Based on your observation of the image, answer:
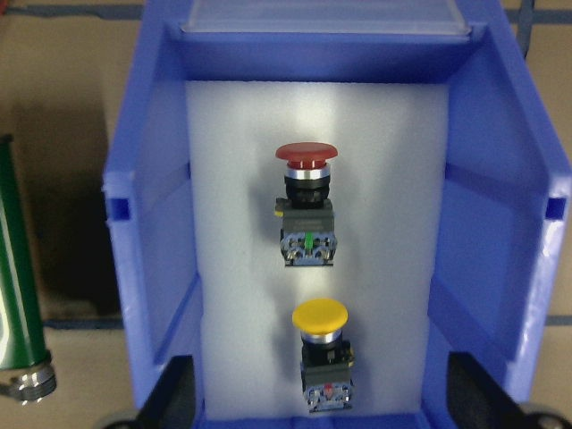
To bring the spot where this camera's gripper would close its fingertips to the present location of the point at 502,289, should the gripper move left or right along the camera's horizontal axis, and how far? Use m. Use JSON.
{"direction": "right", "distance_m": 0.103}

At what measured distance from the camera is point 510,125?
0.21 metres

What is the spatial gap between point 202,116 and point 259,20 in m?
0.07

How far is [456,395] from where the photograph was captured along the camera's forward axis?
13.8 centimetres

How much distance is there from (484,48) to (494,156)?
0.203ft

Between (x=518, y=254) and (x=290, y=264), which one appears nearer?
(x=518, y=254)

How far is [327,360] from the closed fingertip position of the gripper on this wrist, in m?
0.14

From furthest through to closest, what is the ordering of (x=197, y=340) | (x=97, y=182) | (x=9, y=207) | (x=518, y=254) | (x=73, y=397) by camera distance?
(x=73, y=397), (x=97, y=182), (x=197, y=340), (x=9, y=207), (x=518, y=254)

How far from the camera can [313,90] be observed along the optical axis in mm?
274

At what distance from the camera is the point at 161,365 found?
21.0 centimetres

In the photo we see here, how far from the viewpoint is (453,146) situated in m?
0.28

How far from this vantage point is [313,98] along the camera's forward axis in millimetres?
275

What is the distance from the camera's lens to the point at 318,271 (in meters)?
0.30

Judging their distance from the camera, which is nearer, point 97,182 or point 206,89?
point 206,89

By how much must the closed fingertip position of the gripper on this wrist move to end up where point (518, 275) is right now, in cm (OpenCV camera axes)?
(10.4, -2.7, 4.8)

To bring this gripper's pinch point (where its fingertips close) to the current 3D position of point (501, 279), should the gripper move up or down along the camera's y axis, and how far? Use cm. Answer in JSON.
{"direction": "up", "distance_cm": 2.3}

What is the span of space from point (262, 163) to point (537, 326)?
185 millimetres

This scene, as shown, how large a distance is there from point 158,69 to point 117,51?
0.11 metres

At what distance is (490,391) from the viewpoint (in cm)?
11.8

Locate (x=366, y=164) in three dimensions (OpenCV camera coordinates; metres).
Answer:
(0.054, -0.035, 0.286)

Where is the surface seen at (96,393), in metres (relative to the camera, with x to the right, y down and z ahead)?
(-0.171, 0.160, 0.371)

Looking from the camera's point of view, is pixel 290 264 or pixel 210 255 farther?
pixel 210 255

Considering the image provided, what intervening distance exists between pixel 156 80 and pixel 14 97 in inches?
6.37

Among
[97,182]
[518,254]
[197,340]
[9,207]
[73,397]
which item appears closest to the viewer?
[518,254]

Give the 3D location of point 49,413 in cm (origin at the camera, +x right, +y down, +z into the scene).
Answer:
(-21.7, 18.1, 37.6)

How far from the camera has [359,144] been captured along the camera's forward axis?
282mm

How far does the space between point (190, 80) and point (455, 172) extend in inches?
7.19
